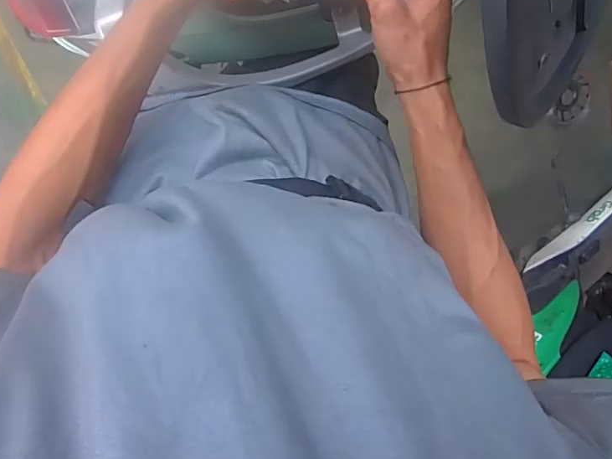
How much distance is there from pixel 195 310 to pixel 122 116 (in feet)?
0.588

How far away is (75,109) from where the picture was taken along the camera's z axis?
1.007 ft

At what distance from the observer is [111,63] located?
0.307 meters

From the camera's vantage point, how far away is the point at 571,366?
1.384 m

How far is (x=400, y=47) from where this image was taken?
36.3 centimetres

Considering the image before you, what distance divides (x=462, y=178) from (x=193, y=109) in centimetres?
21.6

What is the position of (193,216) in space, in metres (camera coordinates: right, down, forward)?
(-0.057, -0.006, 0.261)

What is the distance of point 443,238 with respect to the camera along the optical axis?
1.335 ft

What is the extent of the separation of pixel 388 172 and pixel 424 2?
0.166 meters

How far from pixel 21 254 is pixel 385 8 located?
307 mm

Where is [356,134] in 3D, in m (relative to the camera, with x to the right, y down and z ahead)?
(0.047, -0.085, 0.463)

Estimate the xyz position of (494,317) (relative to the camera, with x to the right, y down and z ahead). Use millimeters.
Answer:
(154, 76, 400)

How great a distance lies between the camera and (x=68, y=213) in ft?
1.030

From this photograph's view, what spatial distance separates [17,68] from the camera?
1128mm

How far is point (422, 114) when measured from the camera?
38.9 centimetres

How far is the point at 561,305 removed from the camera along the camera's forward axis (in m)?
1.536
